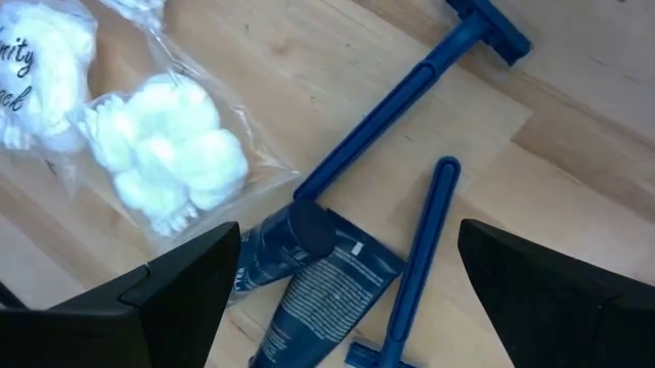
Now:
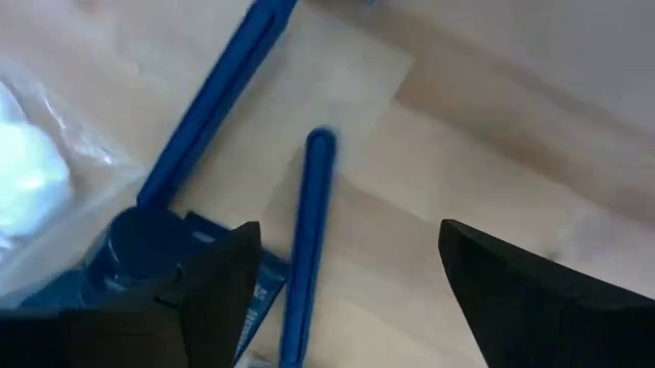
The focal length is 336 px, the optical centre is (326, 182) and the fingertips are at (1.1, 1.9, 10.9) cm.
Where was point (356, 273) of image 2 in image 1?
[460, 276]
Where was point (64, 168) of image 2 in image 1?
[246, 166]
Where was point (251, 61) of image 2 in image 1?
[409, 102]
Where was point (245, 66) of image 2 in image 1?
[405, 107]
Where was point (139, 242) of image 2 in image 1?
[306, 225]
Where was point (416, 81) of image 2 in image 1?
[532, 129]
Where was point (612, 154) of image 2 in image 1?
out of view
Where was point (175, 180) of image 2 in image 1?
[327, 183]
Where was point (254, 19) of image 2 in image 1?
[419, 74]
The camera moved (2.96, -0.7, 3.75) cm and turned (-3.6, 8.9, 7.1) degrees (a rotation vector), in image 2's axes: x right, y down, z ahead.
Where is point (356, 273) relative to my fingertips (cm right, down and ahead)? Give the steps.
In image 1: (460, 276)
Lens distortion: small
Without the rotation = (460, 276) rotated by (3.6, -8.9, -7.1) degrees = (410, 237)
Parallax in x = 410 - 356 = 54 px
Pixels from centre = 410 - 326 = 84 px
Depth = (focal length * move right - pixels from centre * move ahead) / parallax = (336 * 2.96 - 84 * 3.75) / 54 = (994.56 - 315) / 54 = 679.56 / 54 = 12.6 cm
Right of the camera = (x - centre x) * depth / focal length = (356 - 326) * 12.6 / 336 = 1.1 cm
Down from the camera = (y - centre y) * depth / focal length = (273 - 182) * 12.6 / 336 = 3.4 cm
Offset = (right, down, depth) - fingertips = (1.1, 3.4, 12.6) - (1.1, 1.9, 10.9) = (0.0, 1.5, 1.7) cm
Between the fingers? no
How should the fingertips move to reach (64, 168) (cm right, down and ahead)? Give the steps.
In image 1: (246, 166)
Lens distortion: small
Without the rotation = (246, 166) rotated by (3.6, -8.9, -7.1) degrees = (185, 157)
Parallax in x = 185 - 64 = 121 px
Pixels from centre = 185 - 326 = -141 px
Depth = (focal length * move right - pixels from centre * move ahead) / parallax = (336 * 2.96 - (-141) * 3.75) / 121 = (994.56 - (-528.75)) / 121 = 1523.31 / 121 = 12.6 cm
Right of the camera = (x - centre x) * depth / focal length = (64 - 326) * 12.6 / 336 = -9.8 cm
Down from the camera = (y - centre y) * depth / focal length = (168 - 182) * 12.6 / 336 = -0.5 cm
Offset = (right, down, depth) - fingertips = (-9.8, -0.5, 12.6) - (1.1, 1.9, 10.9) = (-10.9, -2.4, 1.7) cm
Between the fingers? no
